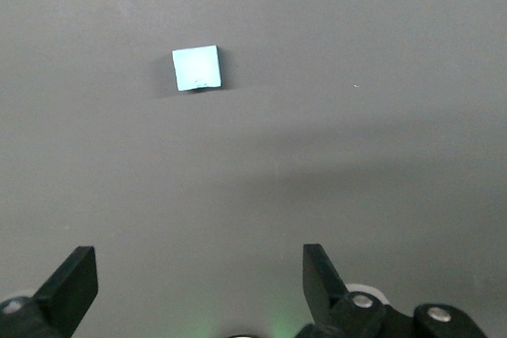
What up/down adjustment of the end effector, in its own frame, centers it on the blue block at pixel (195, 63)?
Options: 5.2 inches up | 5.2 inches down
5.2 inches up
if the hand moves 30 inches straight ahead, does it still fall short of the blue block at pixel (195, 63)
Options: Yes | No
No
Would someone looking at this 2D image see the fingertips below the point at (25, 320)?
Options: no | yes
no
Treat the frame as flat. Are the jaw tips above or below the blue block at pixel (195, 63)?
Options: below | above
below
